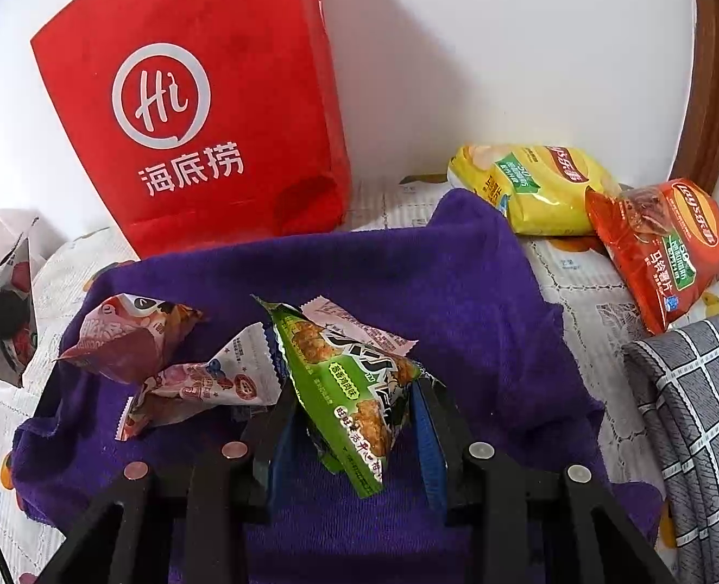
From the point at column 471, row 186, how far is the point at column 115, row 349? (in cm) Just the number.
28.5

From the point at column 499, row 322, how far is the point at column 444, row 334? (in cm) Just the number.
3.4

From the point at column 244, row 364, how far is the point at column 407, row 111? (in cm) Just the number.
28.7

Tell me whether the point at column 444, row 334 is closer to the camera than the point at column 407, row 111. True or false?
True

How far into the scene is the point at column 471, row 186, counting from the camera? (in cm) Just the number.
26.3

Depth-wise, which is further back, the point at column 115, row 349 or the point at column 268, row 501?
point at column 115, row 349

depth from camera for the point at column 244, row 364
(in cm) Just the number.
15.1

